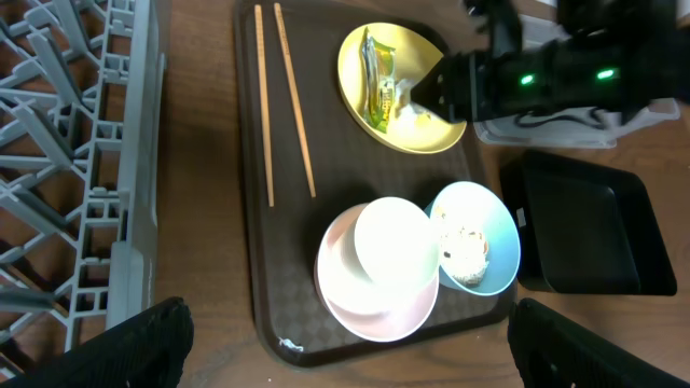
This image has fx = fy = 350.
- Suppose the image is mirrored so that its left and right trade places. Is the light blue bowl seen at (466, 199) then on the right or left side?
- Left
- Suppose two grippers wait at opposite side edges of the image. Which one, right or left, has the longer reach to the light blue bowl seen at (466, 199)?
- Left
